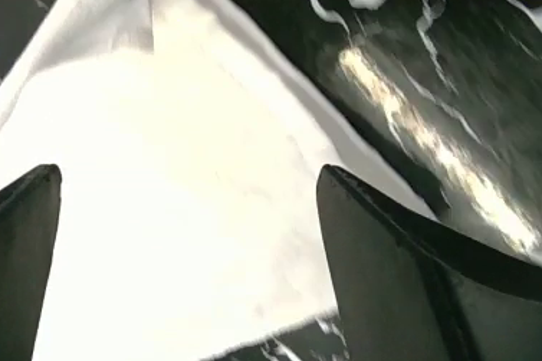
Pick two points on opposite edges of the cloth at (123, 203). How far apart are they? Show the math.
Actual size ≈ 19.1 cm
Edges: (5, 79), (254, 342)
Size in the image = sqrt((254 - 5)^2 + (342 - 79)^2) = 362 px
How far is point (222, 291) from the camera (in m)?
0.29
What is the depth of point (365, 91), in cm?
19.8
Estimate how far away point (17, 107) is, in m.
0.30
